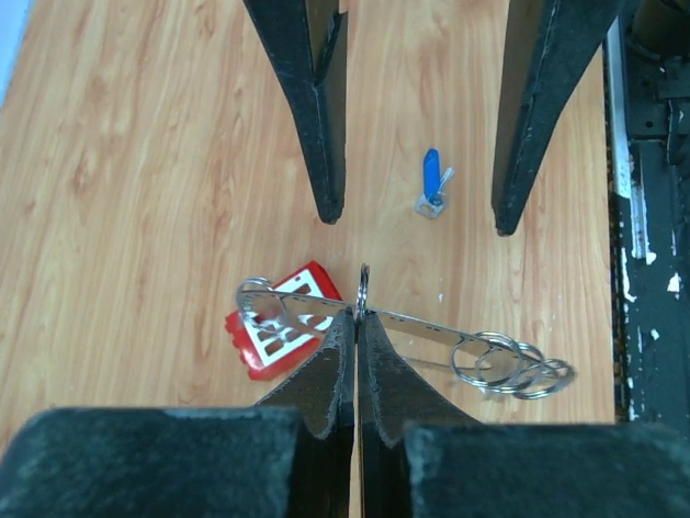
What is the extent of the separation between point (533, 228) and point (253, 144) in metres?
0.293

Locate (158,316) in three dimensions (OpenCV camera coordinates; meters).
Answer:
(-0.186, 0.058, 0.480)

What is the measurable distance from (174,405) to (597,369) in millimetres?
375

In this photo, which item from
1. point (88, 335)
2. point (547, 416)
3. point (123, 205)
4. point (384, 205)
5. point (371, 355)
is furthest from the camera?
point (123, 205)

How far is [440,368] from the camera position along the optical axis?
39.5cm

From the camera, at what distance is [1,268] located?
55.0 cm

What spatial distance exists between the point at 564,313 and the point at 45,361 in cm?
51.1

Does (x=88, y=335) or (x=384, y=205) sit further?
(x=88, y=335)

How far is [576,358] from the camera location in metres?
0.370

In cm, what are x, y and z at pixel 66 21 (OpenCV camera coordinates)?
(-36.5, -31.2, 63.3)

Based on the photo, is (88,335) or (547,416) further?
(88,335)

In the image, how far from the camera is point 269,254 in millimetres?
466

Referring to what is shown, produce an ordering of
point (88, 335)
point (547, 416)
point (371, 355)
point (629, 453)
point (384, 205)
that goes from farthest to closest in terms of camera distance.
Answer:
1. point (88, 335)
2. point (384, 205)
3. point (547, 416)
4. point (371, 355)
5. point (629, 453)

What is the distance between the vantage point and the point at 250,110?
0.518 meters

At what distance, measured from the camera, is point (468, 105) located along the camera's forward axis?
0.452 meters

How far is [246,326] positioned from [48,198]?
32.3 cm

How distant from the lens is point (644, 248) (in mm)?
379

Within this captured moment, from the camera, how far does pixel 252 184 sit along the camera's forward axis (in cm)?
49.2

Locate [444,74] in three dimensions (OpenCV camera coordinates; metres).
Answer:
(0.099, -0.183, 0.468)

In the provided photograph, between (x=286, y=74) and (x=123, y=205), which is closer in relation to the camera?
(x=286, y=74)

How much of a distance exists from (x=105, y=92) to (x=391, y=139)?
363 millimetres

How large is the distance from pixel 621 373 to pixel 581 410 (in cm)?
4.9

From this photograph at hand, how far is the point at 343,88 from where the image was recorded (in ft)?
0.489
